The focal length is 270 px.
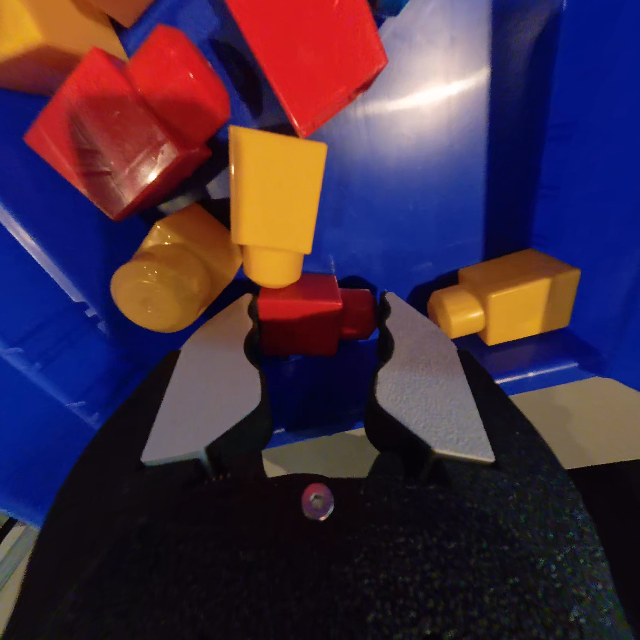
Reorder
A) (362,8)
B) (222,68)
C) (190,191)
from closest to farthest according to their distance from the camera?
(362,8)
(222,68)
(190,191)

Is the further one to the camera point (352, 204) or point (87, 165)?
point (352, 204)

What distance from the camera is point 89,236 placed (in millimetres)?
99

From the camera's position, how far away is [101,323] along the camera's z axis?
0.324 feet

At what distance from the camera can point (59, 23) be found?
7.1 centimetres

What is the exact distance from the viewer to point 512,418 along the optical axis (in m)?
0.070

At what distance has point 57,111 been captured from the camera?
0.080 metres

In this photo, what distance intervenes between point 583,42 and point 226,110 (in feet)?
0.406

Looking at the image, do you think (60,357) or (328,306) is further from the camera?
(328,306)

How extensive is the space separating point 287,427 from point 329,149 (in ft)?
0.437

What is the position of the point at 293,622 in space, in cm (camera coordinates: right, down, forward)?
(-0.4, 4.2, 3.8)

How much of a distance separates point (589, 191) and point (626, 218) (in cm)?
1.7

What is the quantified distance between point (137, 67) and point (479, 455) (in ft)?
0.464

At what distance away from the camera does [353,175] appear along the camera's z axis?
0.121 metres

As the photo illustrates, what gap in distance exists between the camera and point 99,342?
97 millimetres

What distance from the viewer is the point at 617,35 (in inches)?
3.26

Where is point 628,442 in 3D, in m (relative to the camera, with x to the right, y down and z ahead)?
(0.286, 0.114, 0.249)

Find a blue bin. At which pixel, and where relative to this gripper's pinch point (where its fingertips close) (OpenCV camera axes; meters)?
(433, 173), offset (0.051, -0.057, -0.023)

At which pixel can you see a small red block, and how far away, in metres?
[301, 322], 0.123 metres

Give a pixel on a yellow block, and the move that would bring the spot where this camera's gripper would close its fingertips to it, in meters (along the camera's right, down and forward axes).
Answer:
(275,197), offset (-0.015, -0.033, -0.051)
